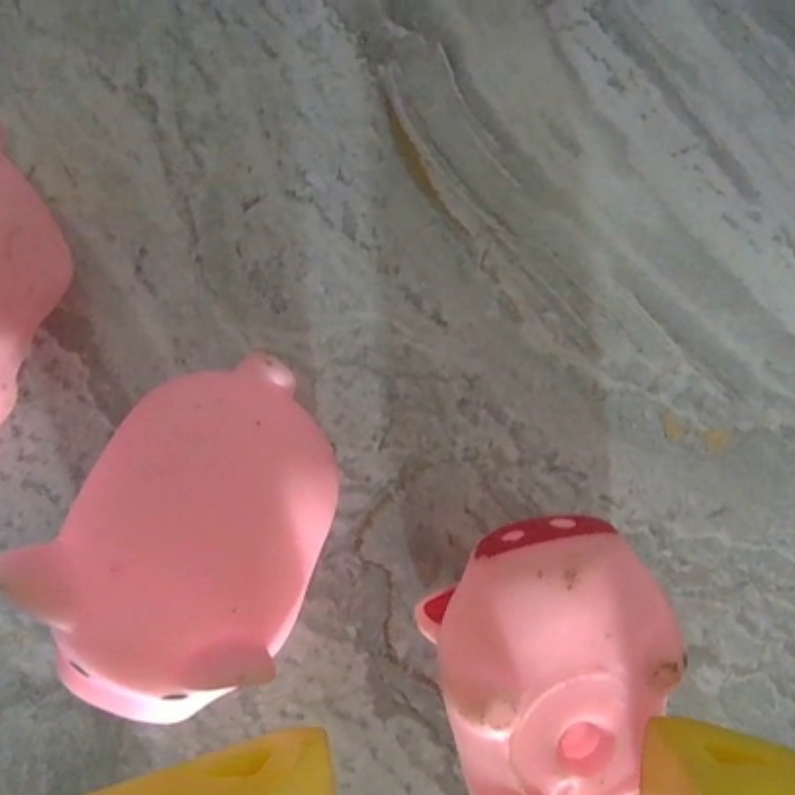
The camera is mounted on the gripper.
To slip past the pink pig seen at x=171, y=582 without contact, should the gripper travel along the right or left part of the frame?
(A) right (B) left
(A) right
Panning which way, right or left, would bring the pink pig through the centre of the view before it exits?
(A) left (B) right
(A) left
